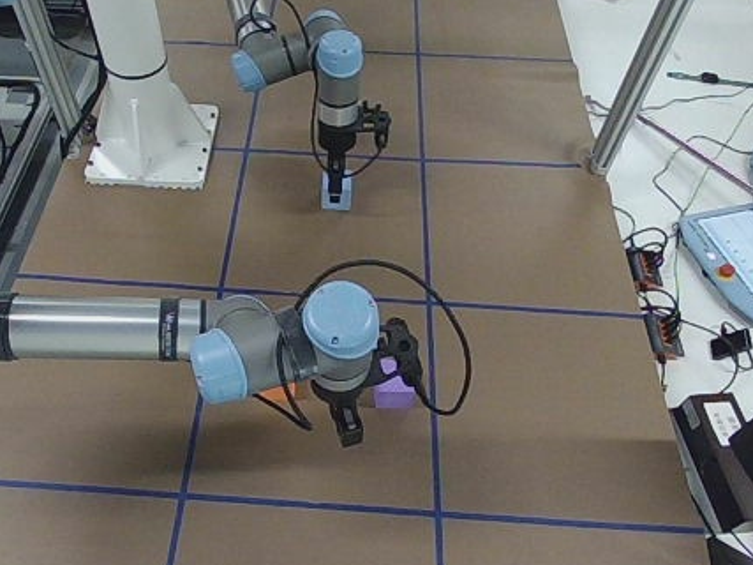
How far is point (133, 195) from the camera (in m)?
1.397
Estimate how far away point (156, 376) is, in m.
1.139
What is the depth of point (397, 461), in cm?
105.4
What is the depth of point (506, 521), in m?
0.997
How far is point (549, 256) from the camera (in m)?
1.303
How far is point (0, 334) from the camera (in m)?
0.723
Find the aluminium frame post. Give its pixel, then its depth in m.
(667, 36), 1.151 m
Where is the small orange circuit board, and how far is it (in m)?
(646, 265), 1.377 m
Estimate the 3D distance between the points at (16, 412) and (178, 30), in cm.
113.4
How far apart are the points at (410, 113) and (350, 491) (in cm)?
94.0
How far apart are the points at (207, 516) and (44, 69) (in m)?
0.927
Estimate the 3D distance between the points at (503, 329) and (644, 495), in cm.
35.4
